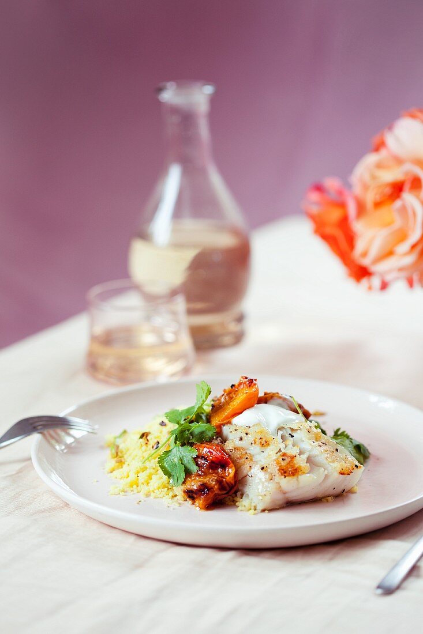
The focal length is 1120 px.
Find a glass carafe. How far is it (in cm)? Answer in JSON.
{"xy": [194, 224], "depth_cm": 103.8}
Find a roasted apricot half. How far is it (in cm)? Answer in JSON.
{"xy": [234, 401], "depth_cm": 76.9}
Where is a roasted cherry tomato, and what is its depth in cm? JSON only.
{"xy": [210, 476], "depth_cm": 70.7}
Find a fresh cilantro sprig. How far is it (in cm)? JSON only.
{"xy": [184, 437], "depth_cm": 74.5}
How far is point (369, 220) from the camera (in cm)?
96.8
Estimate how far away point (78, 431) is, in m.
0.820
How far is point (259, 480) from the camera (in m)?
0.703
